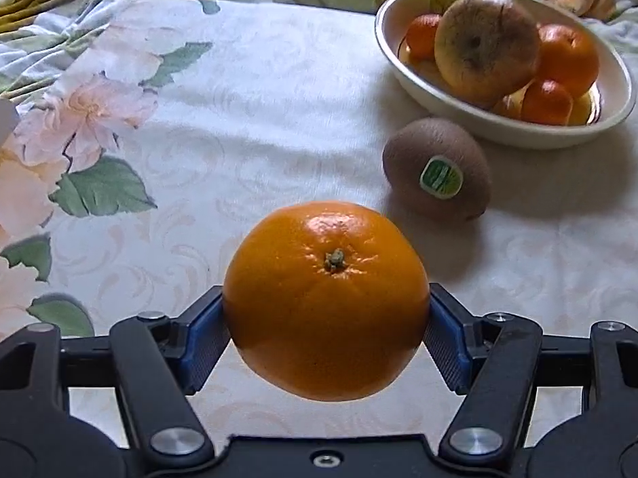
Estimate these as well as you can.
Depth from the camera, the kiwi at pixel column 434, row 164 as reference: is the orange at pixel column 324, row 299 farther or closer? closer
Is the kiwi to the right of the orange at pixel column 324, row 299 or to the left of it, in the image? right
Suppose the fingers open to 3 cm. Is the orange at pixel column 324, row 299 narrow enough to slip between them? no
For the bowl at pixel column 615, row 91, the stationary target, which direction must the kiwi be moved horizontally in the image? right
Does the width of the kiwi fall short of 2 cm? no
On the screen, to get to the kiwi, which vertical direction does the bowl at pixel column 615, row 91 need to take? down
